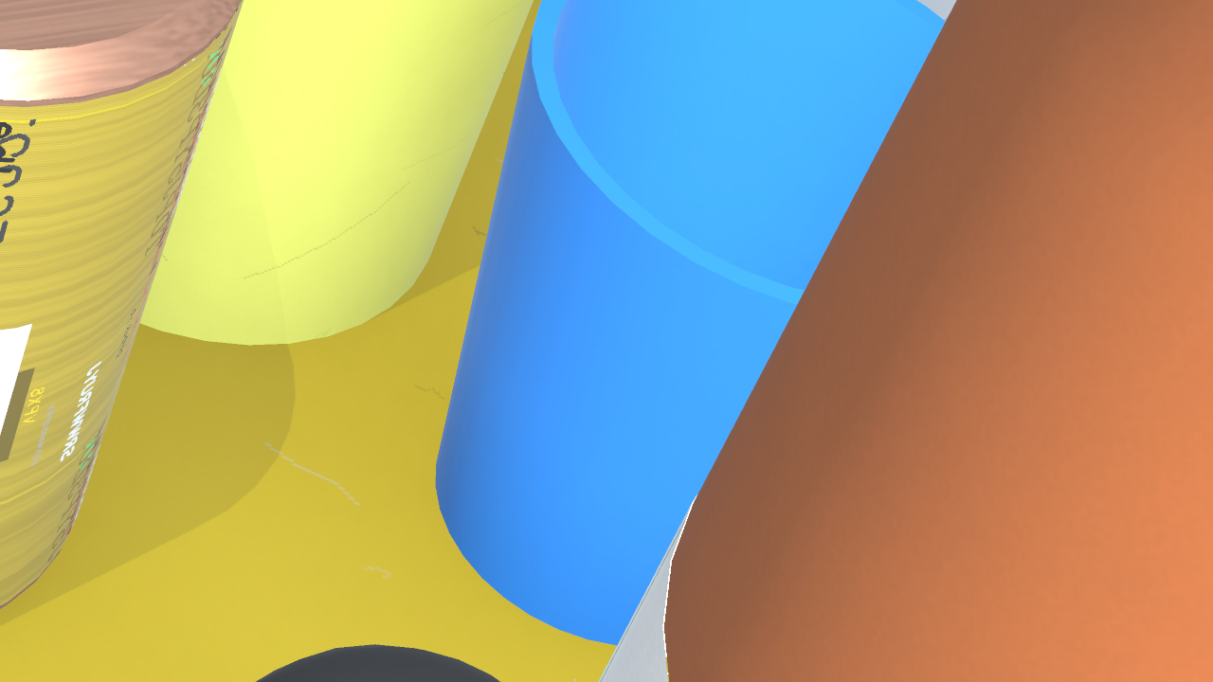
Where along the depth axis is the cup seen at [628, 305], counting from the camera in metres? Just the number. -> 0.422
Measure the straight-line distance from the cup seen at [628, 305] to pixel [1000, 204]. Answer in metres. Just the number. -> 0.206
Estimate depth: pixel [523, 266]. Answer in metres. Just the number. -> 0.437
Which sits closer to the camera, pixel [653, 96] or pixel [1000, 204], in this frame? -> pixel [1000, 204]
